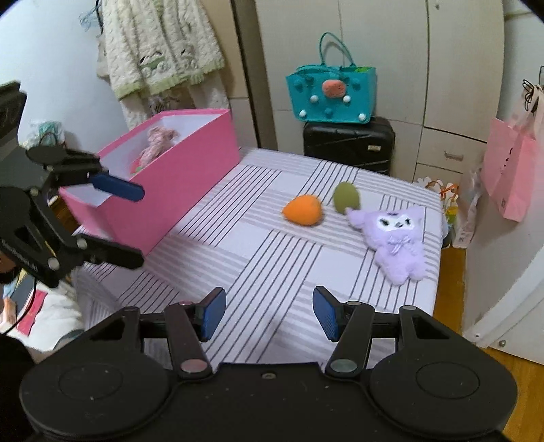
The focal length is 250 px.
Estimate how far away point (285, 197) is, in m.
0.377
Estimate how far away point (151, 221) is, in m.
0.319
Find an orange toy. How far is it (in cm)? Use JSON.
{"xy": [303, 210], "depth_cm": 31.4}
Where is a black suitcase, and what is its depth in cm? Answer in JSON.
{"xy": [365, 146], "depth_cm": 81.7}
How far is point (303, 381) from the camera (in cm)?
5.6
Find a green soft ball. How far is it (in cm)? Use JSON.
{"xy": [346, 195], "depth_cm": 31.3}
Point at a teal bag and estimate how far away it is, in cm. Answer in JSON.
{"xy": [325, 94], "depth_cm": 74.8}
